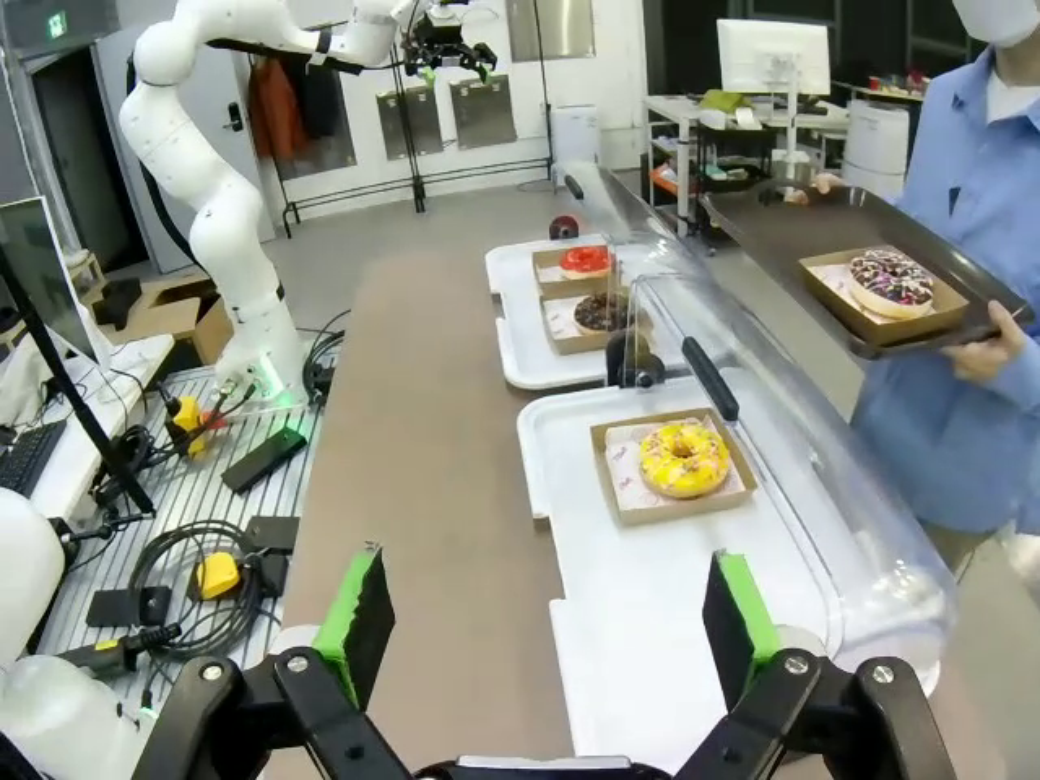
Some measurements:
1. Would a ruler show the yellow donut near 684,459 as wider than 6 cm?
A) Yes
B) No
A
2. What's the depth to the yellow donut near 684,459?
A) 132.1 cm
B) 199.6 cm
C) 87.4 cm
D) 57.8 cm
D
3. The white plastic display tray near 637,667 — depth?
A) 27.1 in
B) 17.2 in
B
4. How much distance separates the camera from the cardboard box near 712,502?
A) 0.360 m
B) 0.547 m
B
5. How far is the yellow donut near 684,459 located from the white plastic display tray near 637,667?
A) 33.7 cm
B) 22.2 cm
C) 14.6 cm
B
